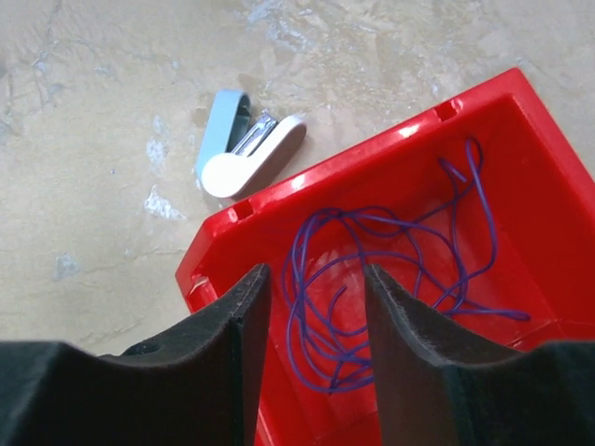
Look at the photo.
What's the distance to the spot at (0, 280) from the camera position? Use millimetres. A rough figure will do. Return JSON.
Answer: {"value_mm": 266}
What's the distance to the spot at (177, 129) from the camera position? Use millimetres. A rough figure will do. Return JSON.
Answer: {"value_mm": 266}
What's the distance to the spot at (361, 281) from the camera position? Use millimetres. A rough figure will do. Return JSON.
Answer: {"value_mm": 226}
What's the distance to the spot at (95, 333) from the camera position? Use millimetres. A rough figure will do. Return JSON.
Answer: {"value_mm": 248}
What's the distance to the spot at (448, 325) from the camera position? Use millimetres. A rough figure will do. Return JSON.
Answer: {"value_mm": 87}
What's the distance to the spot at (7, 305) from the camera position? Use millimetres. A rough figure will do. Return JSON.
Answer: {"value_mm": 261}
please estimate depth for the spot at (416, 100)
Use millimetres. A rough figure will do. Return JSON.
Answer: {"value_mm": 243}
